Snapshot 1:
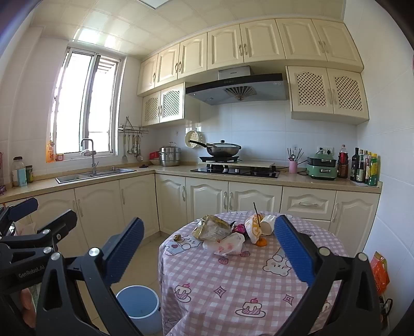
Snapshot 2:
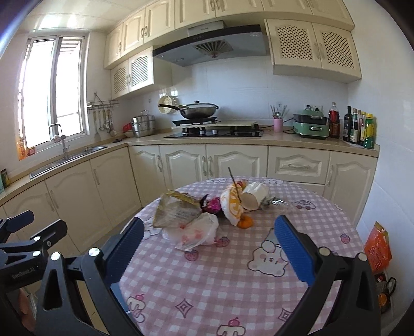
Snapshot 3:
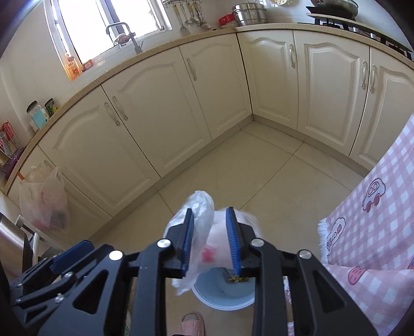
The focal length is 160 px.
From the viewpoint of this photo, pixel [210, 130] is 105.7 centimetres away.
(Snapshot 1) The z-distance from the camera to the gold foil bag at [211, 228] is 42.1 centimetres.
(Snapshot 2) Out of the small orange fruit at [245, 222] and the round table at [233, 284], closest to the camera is the round table.
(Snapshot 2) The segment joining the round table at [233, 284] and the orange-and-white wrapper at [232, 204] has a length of 15.7 centimetres.
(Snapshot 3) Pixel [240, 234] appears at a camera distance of 8.3 centimetres.
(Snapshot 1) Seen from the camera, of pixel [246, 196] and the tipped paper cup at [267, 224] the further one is pixel [246, 196].
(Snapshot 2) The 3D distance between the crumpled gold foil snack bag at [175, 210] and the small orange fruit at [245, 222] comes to 15.5 centimetres.
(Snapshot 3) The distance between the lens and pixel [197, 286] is 40.4 centimetres.
